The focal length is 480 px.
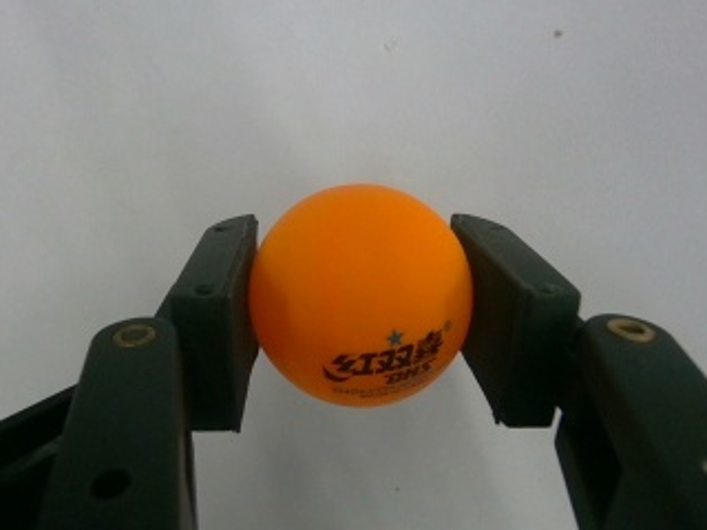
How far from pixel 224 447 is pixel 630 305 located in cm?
13.4

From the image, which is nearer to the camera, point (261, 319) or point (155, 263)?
point (261, 319)

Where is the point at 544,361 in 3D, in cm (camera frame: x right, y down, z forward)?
(3.1, 1.6, 8.0)

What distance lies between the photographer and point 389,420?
0.152 meters

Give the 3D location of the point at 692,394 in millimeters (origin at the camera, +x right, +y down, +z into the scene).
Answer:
(42, 16, 62)

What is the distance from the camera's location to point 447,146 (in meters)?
0.149

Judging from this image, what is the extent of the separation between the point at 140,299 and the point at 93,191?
3.9cm

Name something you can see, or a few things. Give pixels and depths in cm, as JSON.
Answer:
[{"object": "ping-pong ball", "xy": [361, 294], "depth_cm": 8.2}]

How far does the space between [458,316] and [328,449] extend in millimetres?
85

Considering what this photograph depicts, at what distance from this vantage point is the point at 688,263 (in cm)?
15.0

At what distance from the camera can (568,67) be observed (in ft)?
0.487

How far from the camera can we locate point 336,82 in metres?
0.149

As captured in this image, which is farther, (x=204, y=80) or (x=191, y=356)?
(x=204, y=80)

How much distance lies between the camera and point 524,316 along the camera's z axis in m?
0.078

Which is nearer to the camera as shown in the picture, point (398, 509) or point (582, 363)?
point (582, 363)

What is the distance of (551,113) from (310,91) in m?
0.073

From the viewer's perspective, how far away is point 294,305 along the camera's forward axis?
8.4 centimetres

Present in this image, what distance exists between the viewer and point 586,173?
0.149 meters
